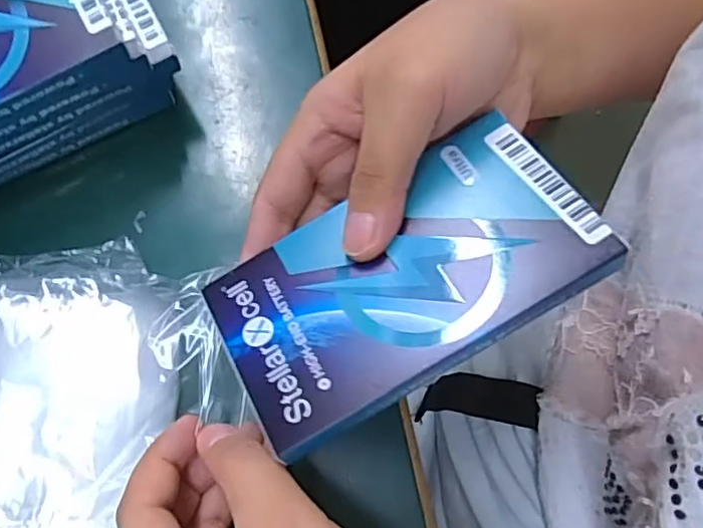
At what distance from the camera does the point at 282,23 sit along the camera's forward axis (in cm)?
32.6

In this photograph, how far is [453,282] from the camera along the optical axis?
0.694 feet

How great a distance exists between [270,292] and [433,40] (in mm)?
105

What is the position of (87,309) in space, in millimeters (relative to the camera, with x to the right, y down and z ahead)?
(-119, 22, 270)

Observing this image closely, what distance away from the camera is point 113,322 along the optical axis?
27.0cm

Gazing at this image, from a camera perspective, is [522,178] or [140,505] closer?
[140,505]

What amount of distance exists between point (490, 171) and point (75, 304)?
0.187m

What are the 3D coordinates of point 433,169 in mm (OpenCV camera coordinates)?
(30, -34, 237)

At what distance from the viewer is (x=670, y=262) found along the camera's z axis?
217 millimetres

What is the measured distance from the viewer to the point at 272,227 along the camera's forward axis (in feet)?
0.806

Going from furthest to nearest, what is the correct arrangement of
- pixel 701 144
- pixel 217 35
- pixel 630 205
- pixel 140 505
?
1. pixel 217 35
2. pixel 630 205
3. pixel 701 144
4. pixel 140 505

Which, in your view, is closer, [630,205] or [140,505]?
[140,505]

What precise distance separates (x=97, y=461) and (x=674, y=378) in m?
0.223

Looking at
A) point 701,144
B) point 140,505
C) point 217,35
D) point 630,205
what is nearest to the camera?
point 140,505

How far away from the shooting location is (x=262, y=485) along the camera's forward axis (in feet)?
0.629

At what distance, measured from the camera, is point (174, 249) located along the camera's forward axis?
290 millimetres

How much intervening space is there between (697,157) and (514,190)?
0.208 feet

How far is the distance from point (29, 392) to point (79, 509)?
0.055 metres

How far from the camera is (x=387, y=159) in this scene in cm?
21.7

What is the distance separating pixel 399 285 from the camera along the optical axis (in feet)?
0.708

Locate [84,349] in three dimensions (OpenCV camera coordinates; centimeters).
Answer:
(-12.0, 3.9, 26.5)

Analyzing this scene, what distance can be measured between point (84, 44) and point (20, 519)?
195 mm
